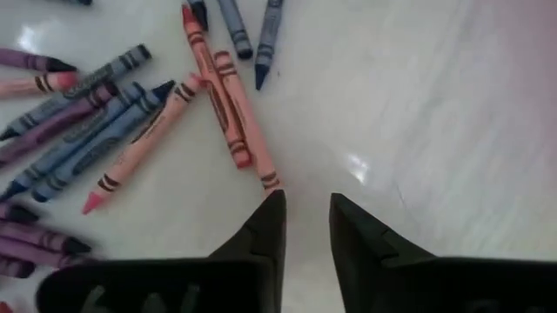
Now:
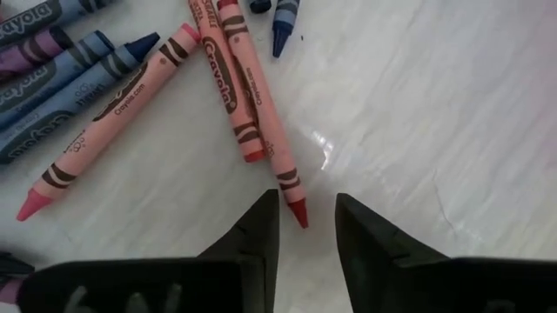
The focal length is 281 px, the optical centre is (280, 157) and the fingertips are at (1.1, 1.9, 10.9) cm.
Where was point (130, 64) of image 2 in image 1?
[155, 103]
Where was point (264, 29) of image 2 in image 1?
[249, 70]
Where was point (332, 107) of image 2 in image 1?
[305, 124]
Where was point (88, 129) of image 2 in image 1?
[127, 149]
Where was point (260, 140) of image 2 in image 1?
[247, 151]
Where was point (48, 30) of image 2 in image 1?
[104, 84]
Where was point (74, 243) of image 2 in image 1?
[119, 232]
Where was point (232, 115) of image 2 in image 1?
[226, 134]
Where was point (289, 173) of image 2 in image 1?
[269, 176]
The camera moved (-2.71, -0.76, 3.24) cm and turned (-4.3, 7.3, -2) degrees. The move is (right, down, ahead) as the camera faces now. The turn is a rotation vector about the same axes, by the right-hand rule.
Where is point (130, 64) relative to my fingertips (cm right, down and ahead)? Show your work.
Same point in image 1: (155, 103)
Lens distortion: small
With the camera's turn undone = (155, 103) rotated by (4.3, -7.3, 2) degrees = (109, 71)
Parallax in x = 109 - 130 = -21 px
Pixels from centre = 109 - 280 = -171 px
Depth = (focal length * move right - pixels from centre * move ahead) / parallax = (281 * (-2.71) - (-171) * 3.24) / (-21) = (-761.51 - (-554.04)) / (-21) = -207.47 / (-21) = 9.9 cm
Right of the camera = (x - centre x) * depth / focal length = (130 - 280) * 9.9 / 281 = -5.3 cm
Down from the camera = (y - centre y) * depth / focal length = (64 - 157) * 9.9 / 281 = -3.3 cm
Offset = (right, down, depth) - fingertips = (-5.3, -3.3, 9.9) - (1.1, 1.9, 10.9) = (-6.4, -5.2, -1.0) cm
Between the fingers? no
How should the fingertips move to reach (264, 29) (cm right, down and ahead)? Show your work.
Same point in image 1: (249, 70)
Lens distortion: small
With the camera's turn undone = (249, 70) rotated by (4.3, -7.3, 2) degrees = (214, 42)
Parallax in x = 214 - 264 = -50 px
Pixels from centre = 214 - 280 = -66 px
Depth = (focal length * move right - pixels from centre * move ahead) / parallax = (281 * (-2.71) - (-66) * 3.24) / (-50) = (-761.51 - (-213.84)) / (-50) = -547.67 / (-50) = 11.0 cm
Right of the camera = (x - centre x) * depth / focal length = (264 - 280) * 11.0 / 281 = -0.6 cm
Down from the camera = (y - centre y) * depth / focal length = (29 - 157) * 11.0 / 281 = -5.0 cm
Offset = (right, down, depth) - fingertips = (-0.6, -5.0, 11.0) - (1.1, 1.9, 10.9) = (-1.7, -6.9, 0.1) cm
Between the fingers? no
